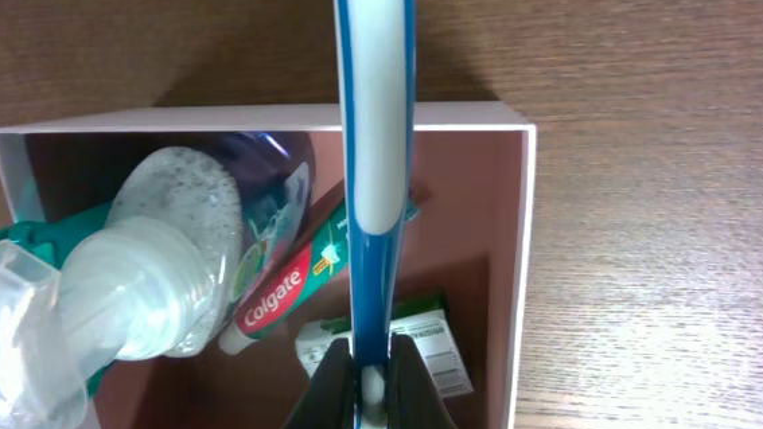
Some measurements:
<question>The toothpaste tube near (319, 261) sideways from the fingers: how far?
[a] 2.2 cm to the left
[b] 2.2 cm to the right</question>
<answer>a</answer>
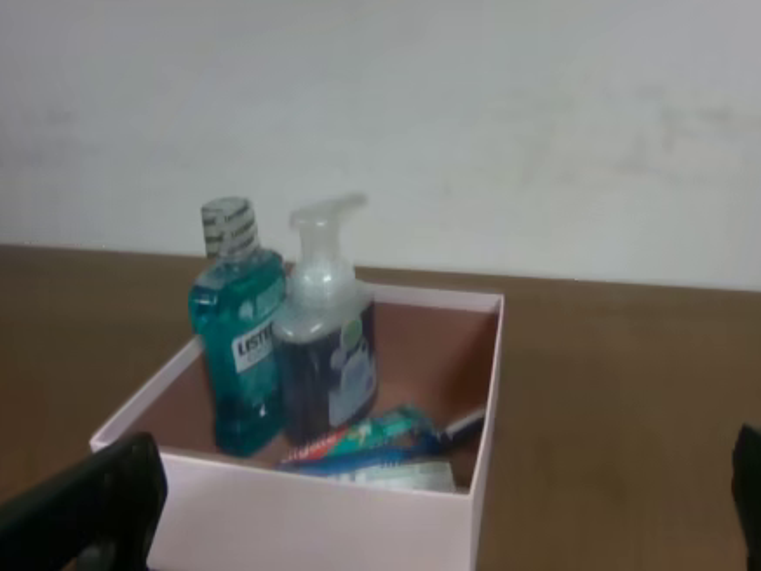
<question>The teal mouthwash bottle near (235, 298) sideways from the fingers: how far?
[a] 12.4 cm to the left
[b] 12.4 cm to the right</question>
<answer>a</answer>
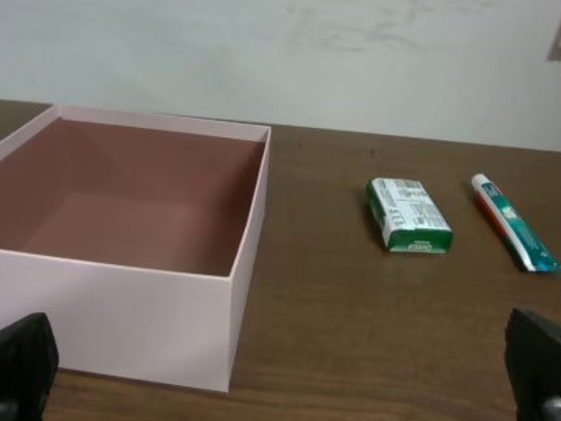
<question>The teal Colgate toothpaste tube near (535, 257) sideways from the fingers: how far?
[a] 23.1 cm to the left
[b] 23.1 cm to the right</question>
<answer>b</answer>
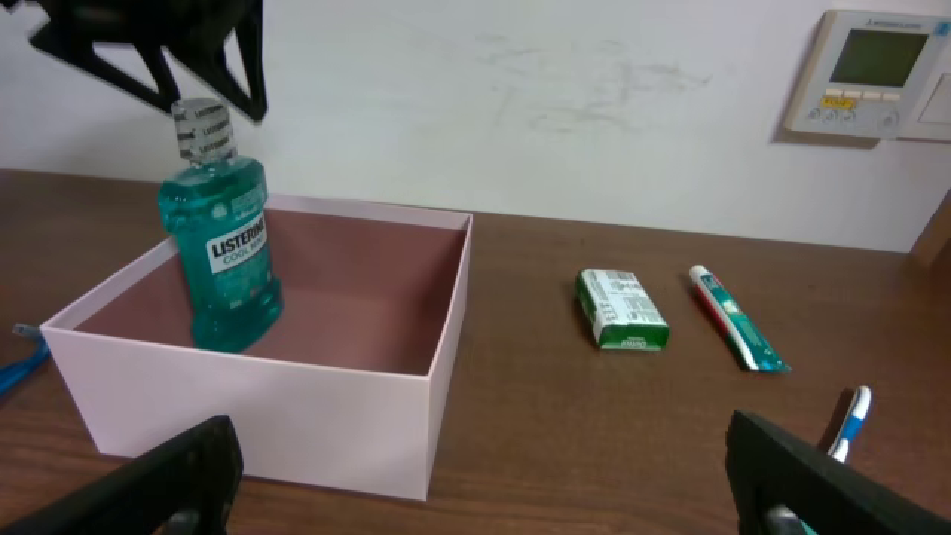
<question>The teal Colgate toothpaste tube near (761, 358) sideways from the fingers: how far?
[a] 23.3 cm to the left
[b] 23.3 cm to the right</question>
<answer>b</answer>
